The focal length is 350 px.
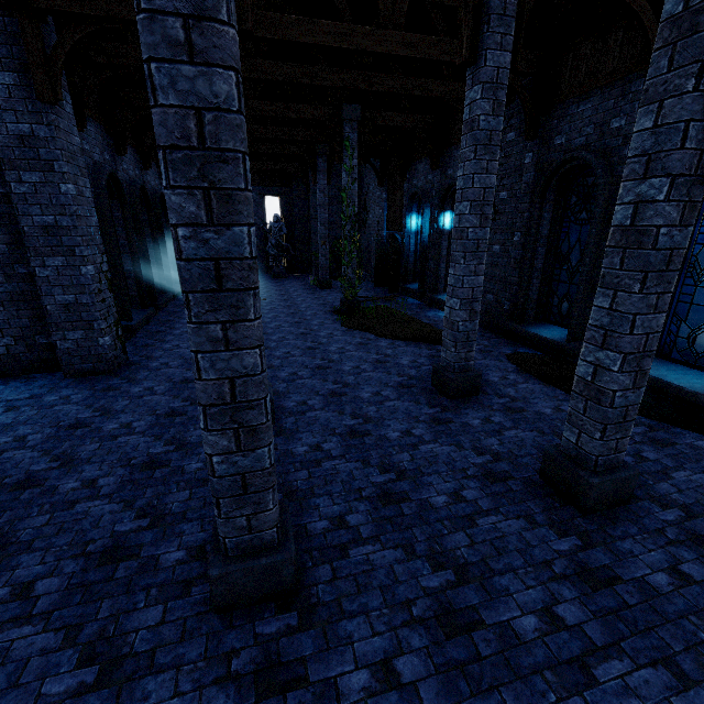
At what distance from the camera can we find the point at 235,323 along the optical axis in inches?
94.3

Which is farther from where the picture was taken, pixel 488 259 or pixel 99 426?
pixel 488 259

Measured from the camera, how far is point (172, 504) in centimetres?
426

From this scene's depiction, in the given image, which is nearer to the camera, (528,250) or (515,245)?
(528,250)

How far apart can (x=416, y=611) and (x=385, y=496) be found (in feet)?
4.59

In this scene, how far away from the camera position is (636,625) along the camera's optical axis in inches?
116

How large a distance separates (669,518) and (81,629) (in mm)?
6010

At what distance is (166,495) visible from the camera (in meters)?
4.40

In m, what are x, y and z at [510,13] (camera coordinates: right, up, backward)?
(2.28, 4.85, -5.05)

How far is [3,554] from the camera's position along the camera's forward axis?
11.8 ft

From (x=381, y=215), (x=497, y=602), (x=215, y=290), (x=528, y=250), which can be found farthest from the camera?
(x=381, y=215)

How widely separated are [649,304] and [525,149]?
310 inches

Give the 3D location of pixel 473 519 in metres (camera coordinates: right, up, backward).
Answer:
(1.39, -1.92, -4.03)

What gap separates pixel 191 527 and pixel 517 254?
9918 millimetres

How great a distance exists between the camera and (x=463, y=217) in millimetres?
5965

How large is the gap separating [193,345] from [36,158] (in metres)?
7.26

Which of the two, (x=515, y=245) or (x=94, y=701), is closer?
(x=94, y=701)

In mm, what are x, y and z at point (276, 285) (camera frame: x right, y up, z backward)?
(-4459, 3938, -20828)

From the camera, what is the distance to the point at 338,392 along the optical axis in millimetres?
7191

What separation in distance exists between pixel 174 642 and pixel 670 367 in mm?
8568

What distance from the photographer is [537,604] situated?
3.12 metres

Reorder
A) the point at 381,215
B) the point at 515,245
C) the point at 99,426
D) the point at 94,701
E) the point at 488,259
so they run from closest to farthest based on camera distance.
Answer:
the point at 94,701 < the point at 99,426 < the point at 515,245 < the point at 488,259 < the point at 381,215

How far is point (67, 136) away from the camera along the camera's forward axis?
6.88 meters
